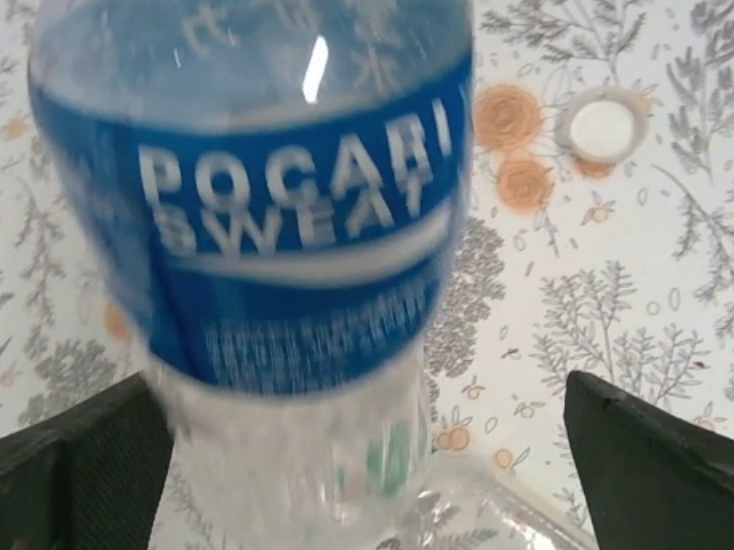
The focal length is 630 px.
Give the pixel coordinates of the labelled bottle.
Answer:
(290, 207)

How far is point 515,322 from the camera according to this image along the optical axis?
0.329 meters

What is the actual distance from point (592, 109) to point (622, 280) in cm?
9.7

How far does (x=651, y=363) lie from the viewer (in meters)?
0.309

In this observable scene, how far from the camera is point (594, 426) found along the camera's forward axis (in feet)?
0.406

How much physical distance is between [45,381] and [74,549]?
33.2cm

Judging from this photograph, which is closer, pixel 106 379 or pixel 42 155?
pixel 106 379

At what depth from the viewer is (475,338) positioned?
0.332 meters

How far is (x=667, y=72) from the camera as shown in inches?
13.44

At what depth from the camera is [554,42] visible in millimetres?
361

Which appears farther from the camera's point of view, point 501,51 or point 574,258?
point 501,51

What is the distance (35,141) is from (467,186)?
0.986ft

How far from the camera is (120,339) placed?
1.253 ft

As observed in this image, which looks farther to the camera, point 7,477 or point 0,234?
point 0,234

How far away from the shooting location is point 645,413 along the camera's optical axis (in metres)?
0.106

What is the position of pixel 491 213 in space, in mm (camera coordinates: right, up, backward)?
(68, 34, -346)

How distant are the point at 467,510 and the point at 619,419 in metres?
0.222

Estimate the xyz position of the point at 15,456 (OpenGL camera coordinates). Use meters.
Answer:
(-0.050, -0.026, -0.088)
